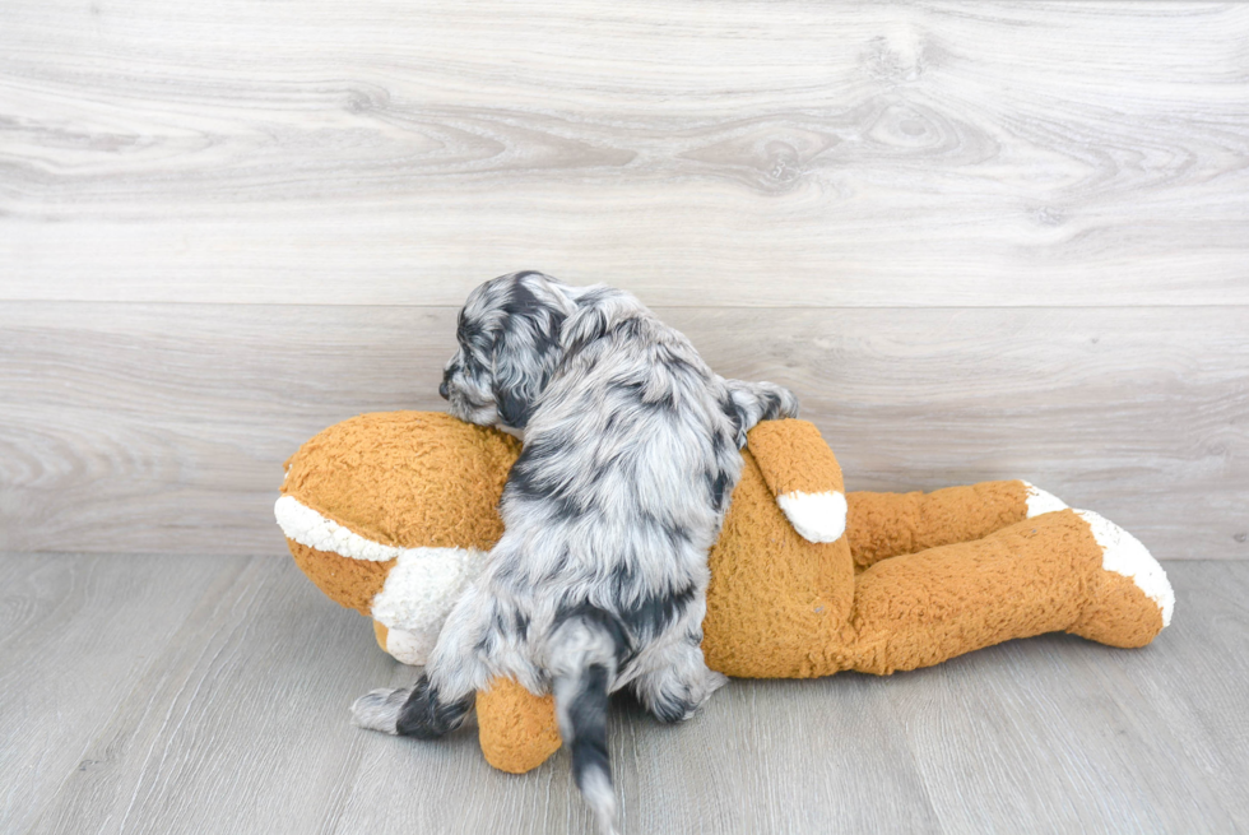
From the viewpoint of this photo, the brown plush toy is eighty-five centimetres away.
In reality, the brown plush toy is seventeen centimetres wide.
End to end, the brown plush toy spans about sixty centimetres.
